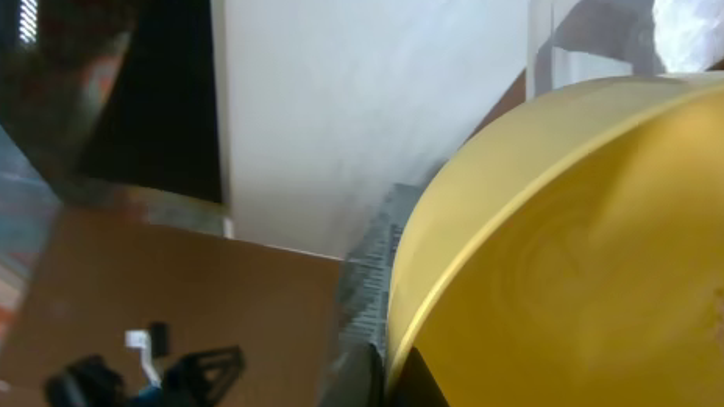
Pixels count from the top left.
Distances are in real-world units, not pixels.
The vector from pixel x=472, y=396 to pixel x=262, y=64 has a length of 62 cm.
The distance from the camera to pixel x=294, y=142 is 86 cm.
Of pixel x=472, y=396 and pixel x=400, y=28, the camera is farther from pixel x=400, y=28.
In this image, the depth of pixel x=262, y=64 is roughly 68 cm.
